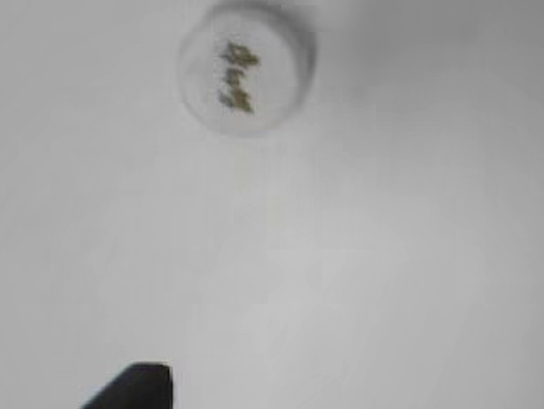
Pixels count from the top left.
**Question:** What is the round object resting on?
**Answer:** A plain pale surface

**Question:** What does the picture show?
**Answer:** A small round whitish object with brownish-yellow markings sits on a plain pale surface, with a dark tip at the bottom left edge.

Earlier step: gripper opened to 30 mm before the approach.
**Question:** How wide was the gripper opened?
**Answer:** 30 mm

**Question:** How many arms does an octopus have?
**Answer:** Eight

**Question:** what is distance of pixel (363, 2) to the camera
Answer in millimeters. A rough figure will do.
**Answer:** Approximately 182 mm

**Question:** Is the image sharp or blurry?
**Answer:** Somewhat blurry

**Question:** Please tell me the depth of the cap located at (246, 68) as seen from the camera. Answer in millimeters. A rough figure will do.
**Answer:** Approximately 186 mm

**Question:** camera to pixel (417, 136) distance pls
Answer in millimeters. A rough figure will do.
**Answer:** Approximately 189 mm

